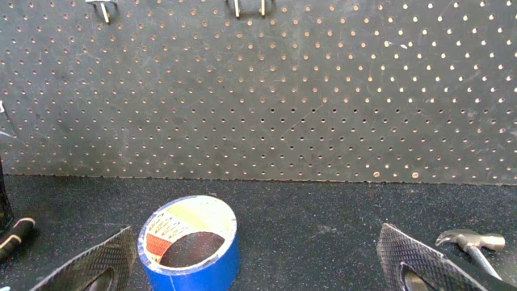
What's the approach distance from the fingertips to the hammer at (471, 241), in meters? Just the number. 0.116
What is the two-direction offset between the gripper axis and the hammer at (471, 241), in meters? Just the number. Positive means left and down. -0.210, 0.131
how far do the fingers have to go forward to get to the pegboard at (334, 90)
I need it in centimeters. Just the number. 23.8
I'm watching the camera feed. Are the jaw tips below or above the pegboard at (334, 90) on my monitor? Below
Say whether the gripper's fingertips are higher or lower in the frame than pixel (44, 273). Higher
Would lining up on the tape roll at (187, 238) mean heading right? Nope
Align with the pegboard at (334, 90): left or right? right
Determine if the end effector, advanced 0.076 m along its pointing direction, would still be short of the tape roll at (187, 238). Yep
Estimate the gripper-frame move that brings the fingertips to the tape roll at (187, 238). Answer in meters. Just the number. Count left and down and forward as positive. 0.081, 0.155, 0.138
